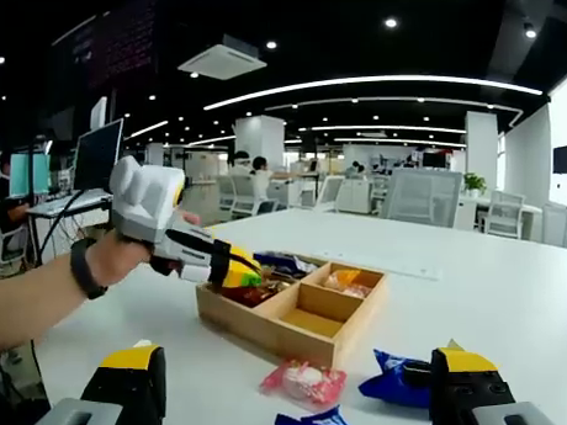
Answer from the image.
From where the camera stands, is the surface at <200, 290> or the surface at <178, 154> closer?
surface at <200, 290>
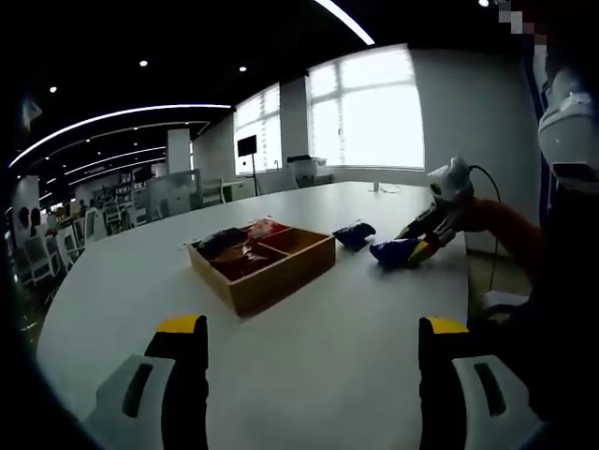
From where the camera stands, is the surface at <365, 124> or the surface at <306, 375> closer?
surface at <306, 375>
